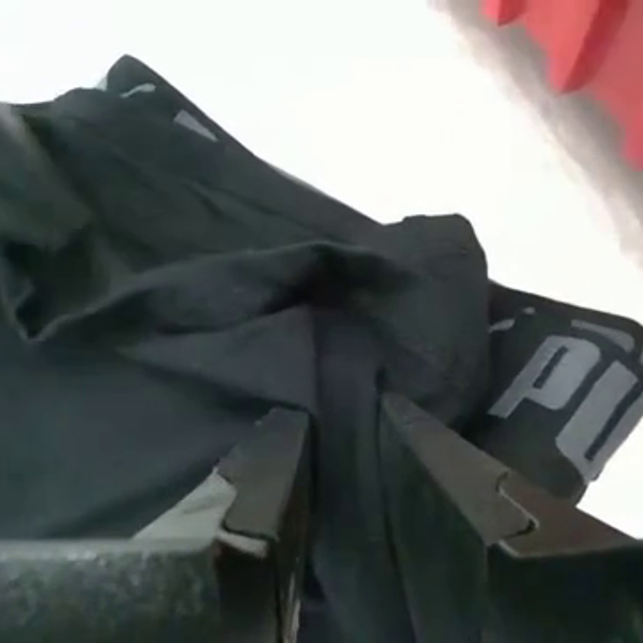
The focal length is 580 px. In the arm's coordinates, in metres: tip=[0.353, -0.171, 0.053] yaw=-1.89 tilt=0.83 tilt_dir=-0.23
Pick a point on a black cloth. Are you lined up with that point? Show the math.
Black cloth: pixel (347, 402)
Going straight down, the gripper lands at: (341, 430)
Gap right in the picture ≈ 0.001 m
Gap up in the picture ≈ 0.006 m
Picture right, in the arm's axes = (cos(yaw), sin(yaw)) = (cos(-1.89), sin(-1.89)) = (-0.314, -0.949)
Picture up, in the arm's axes = (-sin(yaw), cos(yaw)) = (0.949, -0.314)
Move = gap right × picture right + gap up × picture up = 0.001 × (-0.314, -0.949) + 0.006 × (0.949, -0.314) = (0.005, -0.003) m
New position = tip + move = (0.353, -0.171) + (0.005, -0.003) = (0.358, -0.174) m
Length of the move = √(0.005² + (-0.003)²) = 0.006 m
Lined up (within 0.02 m)? 0.006 < 0.02, so yes
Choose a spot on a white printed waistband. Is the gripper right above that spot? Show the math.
White printed waistband: pixel (568, 402)
Going straight down, the gripper lands at: (341, 430)
Gap right in the picture ≈ 0.046 m
Gap up in the picture ≈ 0.006 m
Picture right, in the arm's axes = (cos(yaw), sin(yaw)) = (cos(-1.89), sin(-1.89)) = (-0.314, -0.949)
Picture up, in the arm's axes = (-sin(yaw), cos(yaw)) = (0.949, -0.314)
Move = gap right × picture right + gap up × picture up = 0.046 × (-0.314, -0.949) + 0.006 × (0.949, -0.314) = (-0.009, -0.046) m
New position = tip + move = (0.353, -0.171) + (-0.009, -0.046) = (0.344, -0.217) m
Length of the move = √((-0.009)² + (-0.046)²) = 0.047 m
Lined up (within 0.02 m)? 0.047 ≥ 0.02, so no
